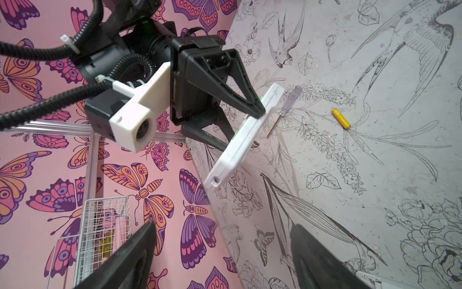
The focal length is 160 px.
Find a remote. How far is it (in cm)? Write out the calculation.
Position in the image: (240, 140)
Edge pixels: (236, 132), (252, 143)
Apparent size = √((252 - 236)² + (143 - 132)²) = 19 px
Physical size ≈ 1.6 cm
Distance from the camera = focal length · physical size / apparent size = 160 · 1.6 / 19 = 13.5 cm
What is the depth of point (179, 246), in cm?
53.7
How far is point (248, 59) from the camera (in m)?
0.535
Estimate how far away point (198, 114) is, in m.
0.213
